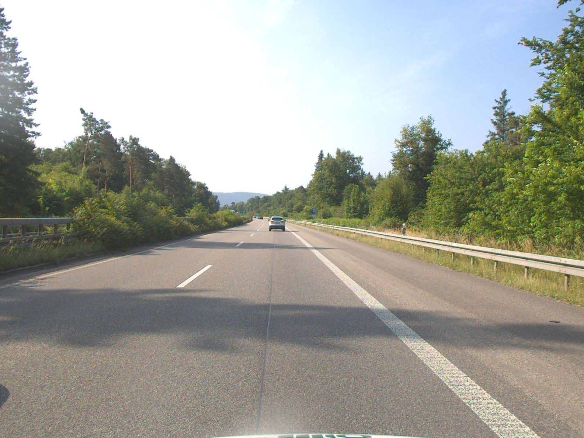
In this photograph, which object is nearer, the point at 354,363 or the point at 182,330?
the point at 354,363

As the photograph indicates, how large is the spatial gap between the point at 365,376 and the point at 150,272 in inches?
419

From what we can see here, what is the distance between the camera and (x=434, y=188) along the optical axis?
98.2 feet

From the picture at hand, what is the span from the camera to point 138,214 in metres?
31.9

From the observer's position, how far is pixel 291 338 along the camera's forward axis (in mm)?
7376

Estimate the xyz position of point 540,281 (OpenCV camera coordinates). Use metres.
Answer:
(5.49, 1.32, 13.02)

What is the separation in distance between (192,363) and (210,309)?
345cm

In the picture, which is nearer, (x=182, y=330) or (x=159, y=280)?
(x=182, y=330)

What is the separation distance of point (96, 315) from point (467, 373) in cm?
556

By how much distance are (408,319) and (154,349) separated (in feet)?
13.3

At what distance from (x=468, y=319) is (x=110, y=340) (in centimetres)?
526

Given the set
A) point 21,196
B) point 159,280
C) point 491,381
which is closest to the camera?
point 491,381

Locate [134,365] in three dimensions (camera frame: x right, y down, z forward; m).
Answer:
(-1.62, 1.43, 6.06)

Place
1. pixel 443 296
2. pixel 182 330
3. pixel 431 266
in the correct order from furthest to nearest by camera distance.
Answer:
pixel 431 266 → pixel 443 296 → pixel 182 330

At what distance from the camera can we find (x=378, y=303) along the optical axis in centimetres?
1049

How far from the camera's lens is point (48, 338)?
23.6 ft

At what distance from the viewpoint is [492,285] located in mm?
13650

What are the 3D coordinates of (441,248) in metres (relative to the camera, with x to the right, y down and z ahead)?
(6.00, 1.12, 23.69)

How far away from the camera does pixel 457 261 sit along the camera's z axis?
1883 cm

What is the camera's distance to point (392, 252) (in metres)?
26.5

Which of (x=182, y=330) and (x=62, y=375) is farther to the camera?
(x=182, y=330)

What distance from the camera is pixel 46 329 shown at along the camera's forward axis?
786 cm

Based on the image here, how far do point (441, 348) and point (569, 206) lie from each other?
41.4 ft
